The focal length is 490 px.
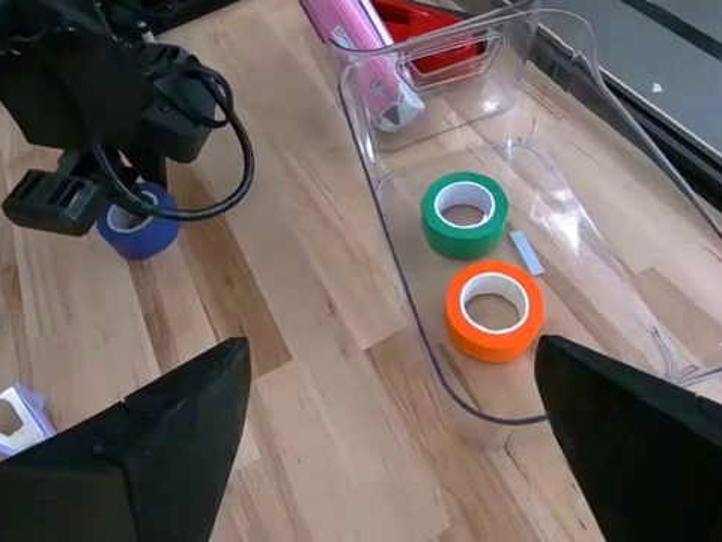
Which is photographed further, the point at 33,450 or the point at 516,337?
the point at 516,337

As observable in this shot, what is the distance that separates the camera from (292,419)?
31.3 cm

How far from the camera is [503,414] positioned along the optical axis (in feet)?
0.983

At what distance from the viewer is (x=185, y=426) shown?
2.91 inches

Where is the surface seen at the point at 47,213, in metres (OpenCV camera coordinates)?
(-0.189, -0.035, 0.290)

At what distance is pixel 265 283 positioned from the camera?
0.369 metres

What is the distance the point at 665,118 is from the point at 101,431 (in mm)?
445

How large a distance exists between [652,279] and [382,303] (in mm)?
184

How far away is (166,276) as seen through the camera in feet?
1.257

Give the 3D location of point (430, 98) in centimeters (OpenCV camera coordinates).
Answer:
(6.5, -15.9, 45.1)

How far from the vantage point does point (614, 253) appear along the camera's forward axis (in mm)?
346

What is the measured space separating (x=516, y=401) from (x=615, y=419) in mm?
235

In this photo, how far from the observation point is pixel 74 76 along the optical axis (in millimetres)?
221

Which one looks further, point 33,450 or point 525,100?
point 525,100

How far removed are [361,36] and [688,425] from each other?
38.3 cm

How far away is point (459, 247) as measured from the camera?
1.132 ft

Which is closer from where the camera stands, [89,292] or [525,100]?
[89,292]
